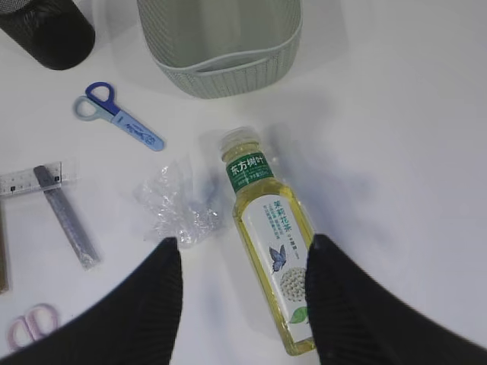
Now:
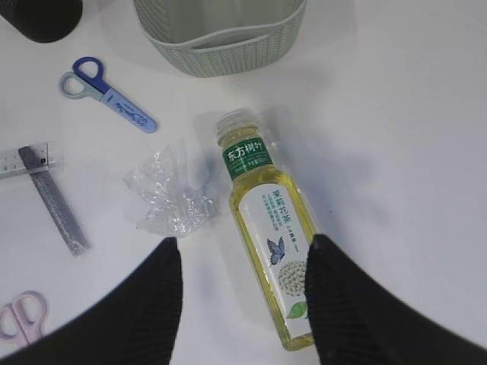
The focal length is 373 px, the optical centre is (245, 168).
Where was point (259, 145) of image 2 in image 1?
[260, 159]
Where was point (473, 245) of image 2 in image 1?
[468, 253]
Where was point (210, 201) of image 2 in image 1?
[215, 214]
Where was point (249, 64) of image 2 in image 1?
[249, 85]
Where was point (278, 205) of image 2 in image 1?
[279, 215]
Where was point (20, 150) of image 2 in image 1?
[35, 169]
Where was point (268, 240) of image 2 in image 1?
[270, 248]
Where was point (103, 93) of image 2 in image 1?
[114, 114]
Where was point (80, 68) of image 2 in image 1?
[92, 92]
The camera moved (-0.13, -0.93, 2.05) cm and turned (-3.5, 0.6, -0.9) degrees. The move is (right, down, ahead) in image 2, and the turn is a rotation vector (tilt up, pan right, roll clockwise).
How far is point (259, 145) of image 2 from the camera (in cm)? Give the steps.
Same point in image 1: (260, 159)
Lens distortion: small
Without the rotation = (260, 159) rotated by (3.5, -0.6, 0.9) degrees = (256, 136)
Parallax in y = 136 - 145 = -9 px, too small to triangulate
Estimated depth ≈ 33.3 cm
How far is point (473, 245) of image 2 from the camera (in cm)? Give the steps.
Same point in image 1: (468, 253)
Lens distortion: small
Without the rotation = (468, 253) rotated by (3.5, -0.6, 0.9) degrees = (459, 232)
Parallax in x = 459 - 473 = -14 px
Pixels from centre = 459 - 245 = 214 px
Depth = (focal length · move right - pixels from centre · move ahead) / parallax = (373 · (-0.13) - 214 · 2.05) / (-14) = (-48.49 - 438.7) / (-14) = -487.19 / (-14) = 34.8 cm
